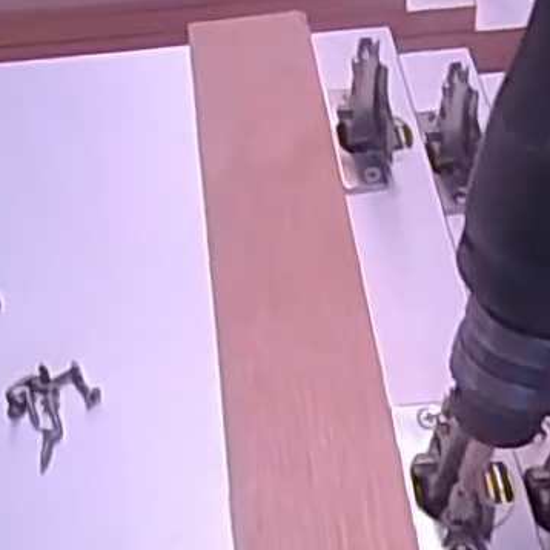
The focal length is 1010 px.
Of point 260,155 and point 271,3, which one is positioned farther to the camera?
point 271,3

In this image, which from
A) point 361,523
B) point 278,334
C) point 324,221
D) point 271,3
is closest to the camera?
point 361,523

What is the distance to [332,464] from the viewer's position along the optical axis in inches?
13.97

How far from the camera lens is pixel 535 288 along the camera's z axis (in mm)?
228

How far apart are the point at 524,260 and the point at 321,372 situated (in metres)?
0.158

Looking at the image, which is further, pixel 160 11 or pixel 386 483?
pixel 160 11

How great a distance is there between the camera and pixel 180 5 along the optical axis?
58.3 cm

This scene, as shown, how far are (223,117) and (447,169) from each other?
0.354ft

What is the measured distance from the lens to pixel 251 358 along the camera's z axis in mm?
377

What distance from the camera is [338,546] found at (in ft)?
1.107

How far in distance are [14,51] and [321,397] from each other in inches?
13.88

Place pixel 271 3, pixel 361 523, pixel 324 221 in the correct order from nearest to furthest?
pixel 361 523, pixel 324 221, pixel 271 3

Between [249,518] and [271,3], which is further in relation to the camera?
[271,3]

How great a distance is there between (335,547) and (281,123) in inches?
8.07

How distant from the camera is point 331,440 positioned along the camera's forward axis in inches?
14.16

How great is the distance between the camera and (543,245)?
22.1 centimetres

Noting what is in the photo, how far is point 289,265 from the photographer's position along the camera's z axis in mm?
406

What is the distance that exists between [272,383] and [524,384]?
133 mm

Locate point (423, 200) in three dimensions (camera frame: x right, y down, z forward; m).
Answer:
(0.065, -0.033, 0.445)

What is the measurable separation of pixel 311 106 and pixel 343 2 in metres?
0.148

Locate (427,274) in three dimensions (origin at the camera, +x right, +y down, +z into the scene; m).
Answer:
(0.065, -0.001, 0.432)

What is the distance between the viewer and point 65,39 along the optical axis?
605 mm

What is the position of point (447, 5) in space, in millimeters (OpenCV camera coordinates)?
(103, -161, 600)
